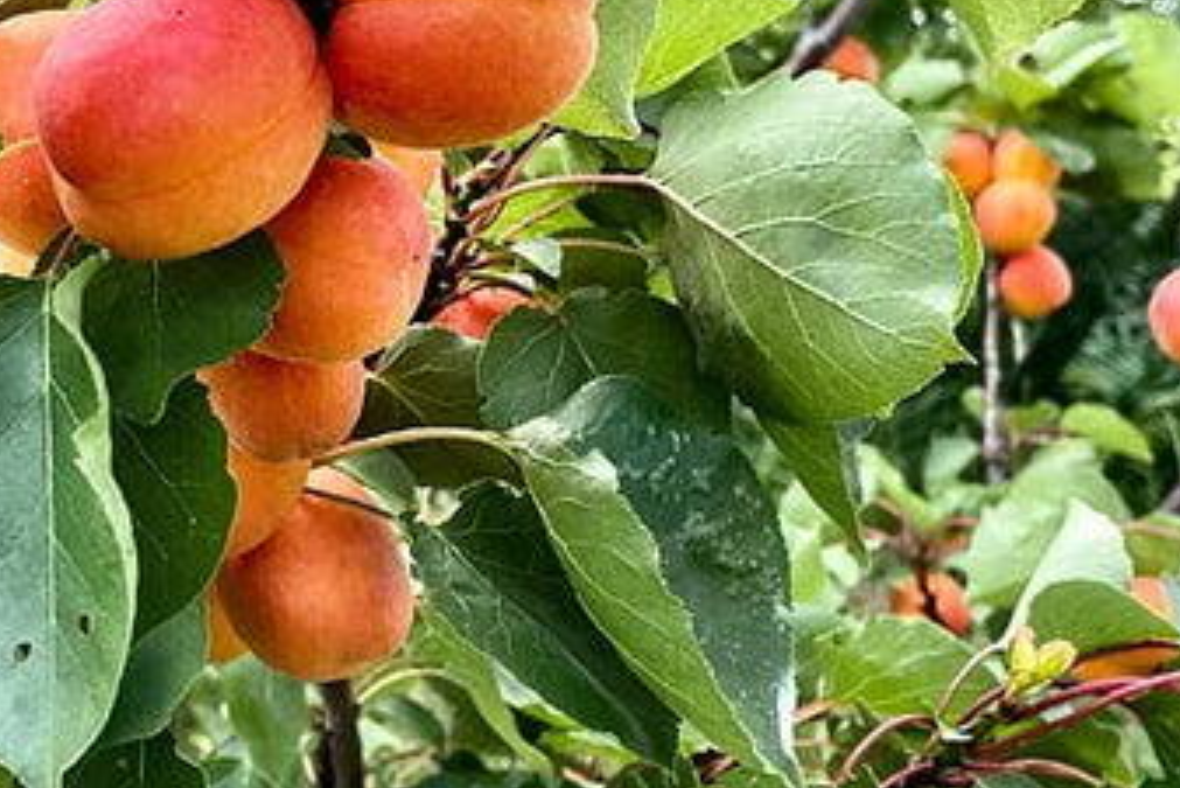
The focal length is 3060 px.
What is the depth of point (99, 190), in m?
0.492
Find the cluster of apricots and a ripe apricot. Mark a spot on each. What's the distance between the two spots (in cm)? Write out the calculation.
Cluster of apricots: pixel (267, 155), depth ~ 49.7 cm
Ripe apricot: pixel (183, 110), depth ~ 48.0 cm
Gap across the image ~ 1.4 cm
Depth gap = 49.7 - 48.0 = 1.7 cm
Distance = sqrt(gap across the image**2 + depth gap**2) = sqrt(1.4**2 + 1.7**2) = 2.2 cm
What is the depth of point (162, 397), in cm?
51.9
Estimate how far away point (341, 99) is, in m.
0.519
